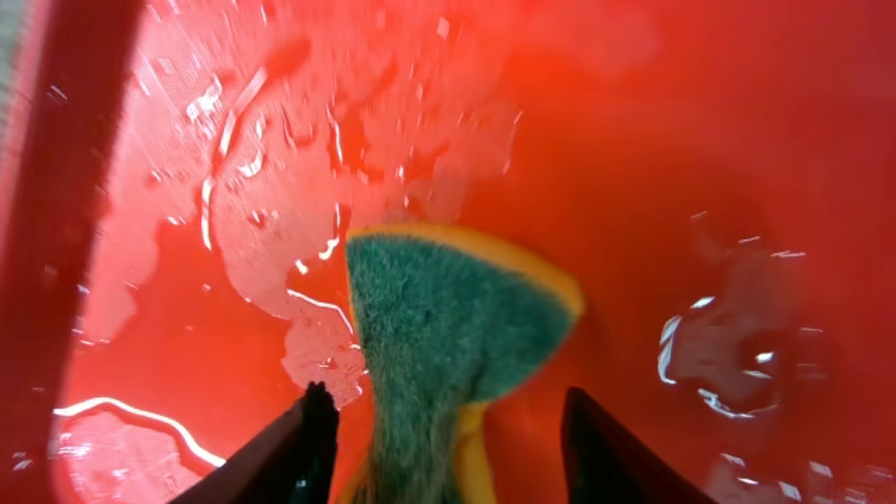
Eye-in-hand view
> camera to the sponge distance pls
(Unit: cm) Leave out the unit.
9.1
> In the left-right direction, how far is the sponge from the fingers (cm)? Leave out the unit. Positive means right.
0.5
